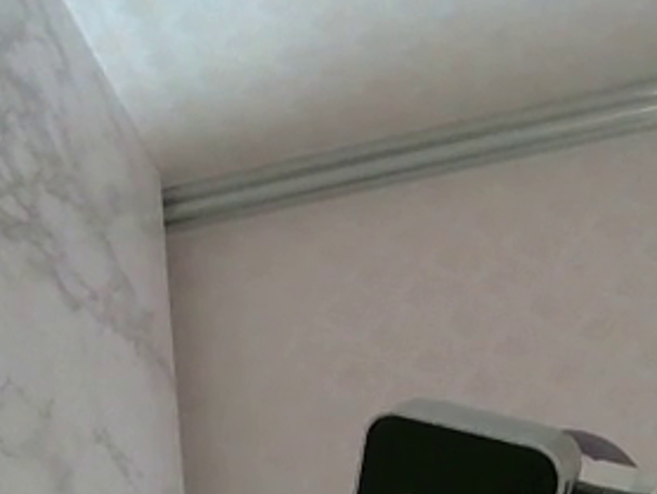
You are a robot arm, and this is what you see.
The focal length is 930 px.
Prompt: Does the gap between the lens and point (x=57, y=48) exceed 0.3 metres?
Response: yes

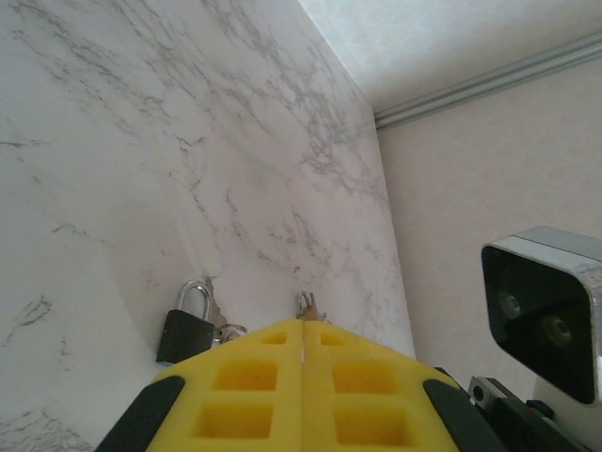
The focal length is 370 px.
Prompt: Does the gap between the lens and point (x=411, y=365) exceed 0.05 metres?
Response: yes

